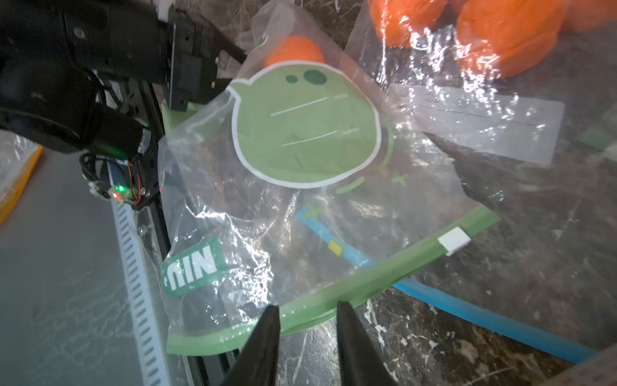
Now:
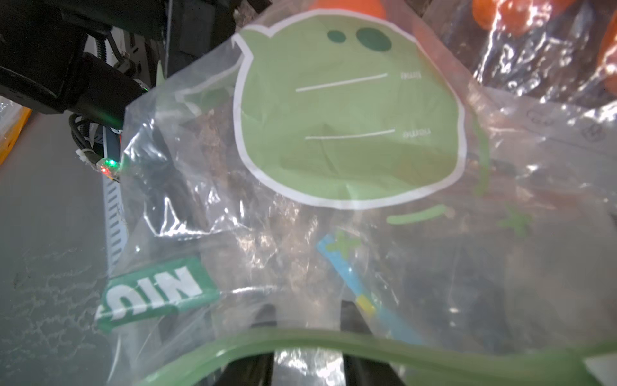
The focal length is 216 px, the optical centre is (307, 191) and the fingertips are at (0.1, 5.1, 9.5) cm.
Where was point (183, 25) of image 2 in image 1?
[181, 71]
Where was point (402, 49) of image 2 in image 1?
[334, 80]
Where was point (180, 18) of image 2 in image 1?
[179, 67]
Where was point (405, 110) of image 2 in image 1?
[341, 117]
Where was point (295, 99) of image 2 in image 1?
[271, 120]
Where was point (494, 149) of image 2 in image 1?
[397, 134]
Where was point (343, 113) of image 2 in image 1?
[303, 125]
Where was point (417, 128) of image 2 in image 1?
[350, 127]
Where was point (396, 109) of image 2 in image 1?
[335, 118]
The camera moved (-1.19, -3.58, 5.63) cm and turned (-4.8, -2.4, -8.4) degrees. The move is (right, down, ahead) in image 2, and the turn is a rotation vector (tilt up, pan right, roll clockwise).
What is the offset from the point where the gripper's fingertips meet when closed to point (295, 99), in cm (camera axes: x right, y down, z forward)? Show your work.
Same point in image 1: (271, 120)
Lens distortion: small, but non-square pixels can throw off triangulation
Depth ≈ 11.9 cm
Right of the camera ≈ -0.7 cm
Down from the camera ≈ -4.7 cm
From the fingertips = (right, down, depth) − fingertips = (-0.7, -4.7, 11.9) − (0.1, 5.1, 9.5) = (-0.8, -9.8, 2.4) cm
Between the fingers? no
